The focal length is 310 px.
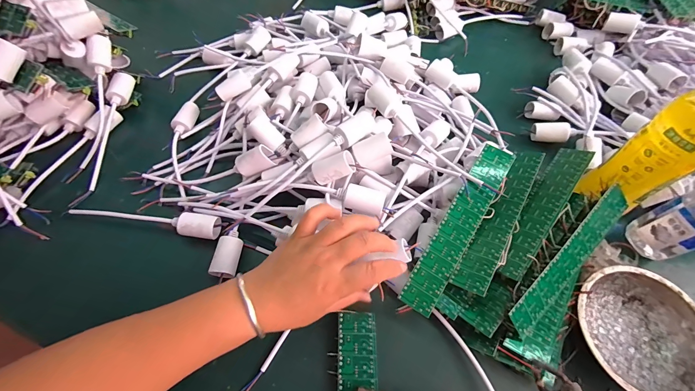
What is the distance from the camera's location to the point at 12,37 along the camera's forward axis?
0.379m

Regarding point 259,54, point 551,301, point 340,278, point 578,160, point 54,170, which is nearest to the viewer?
point 340,278

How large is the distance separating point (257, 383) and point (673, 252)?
0.490 meters

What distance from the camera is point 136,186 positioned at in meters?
0.428

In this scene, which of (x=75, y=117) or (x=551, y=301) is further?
(x=75, y=117)

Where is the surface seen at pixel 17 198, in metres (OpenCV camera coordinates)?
(-0.428, 0.004, 0.405)

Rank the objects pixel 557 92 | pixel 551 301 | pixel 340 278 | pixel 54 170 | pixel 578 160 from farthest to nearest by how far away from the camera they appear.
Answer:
pixel 557 92, pixel 54 170, pixel 578 160, pixel 551 301, pixel 340 278

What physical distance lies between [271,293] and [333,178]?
141 millimetres

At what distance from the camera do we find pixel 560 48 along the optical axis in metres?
0.559

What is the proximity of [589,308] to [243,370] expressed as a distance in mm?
382

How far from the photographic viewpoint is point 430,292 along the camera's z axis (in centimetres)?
32.3

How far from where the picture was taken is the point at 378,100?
1.324ft

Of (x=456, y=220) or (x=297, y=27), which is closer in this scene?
(x=456, y=220)

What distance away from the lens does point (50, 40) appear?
1.423ft

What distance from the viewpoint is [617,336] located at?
0.335m

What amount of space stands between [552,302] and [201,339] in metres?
0.332

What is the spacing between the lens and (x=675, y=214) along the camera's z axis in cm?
34.0

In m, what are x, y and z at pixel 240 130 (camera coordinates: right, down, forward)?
(-0.140, -0.085, 0.410)

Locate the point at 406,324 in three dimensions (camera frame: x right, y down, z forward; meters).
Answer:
(0.066, 0.143, 0.348)

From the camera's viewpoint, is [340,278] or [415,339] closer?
[340,278]

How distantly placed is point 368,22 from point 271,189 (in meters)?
0.356

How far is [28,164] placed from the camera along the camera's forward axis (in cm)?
41.8

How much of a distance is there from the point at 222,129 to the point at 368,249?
0.289m
